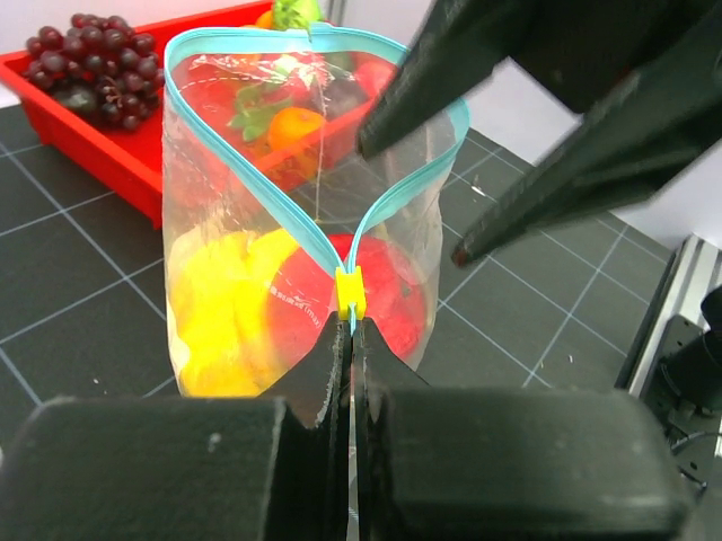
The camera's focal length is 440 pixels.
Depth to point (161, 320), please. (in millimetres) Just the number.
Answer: 375
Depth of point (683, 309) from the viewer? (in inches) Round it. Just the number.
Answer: 21
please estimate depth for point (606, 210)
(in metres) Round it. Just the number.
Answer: 0.15
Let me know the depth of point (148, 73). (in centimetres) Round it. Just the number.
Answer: 49
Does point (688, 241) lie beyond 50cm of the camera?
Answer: Yep
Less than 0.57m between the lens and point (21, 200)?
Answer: Yep
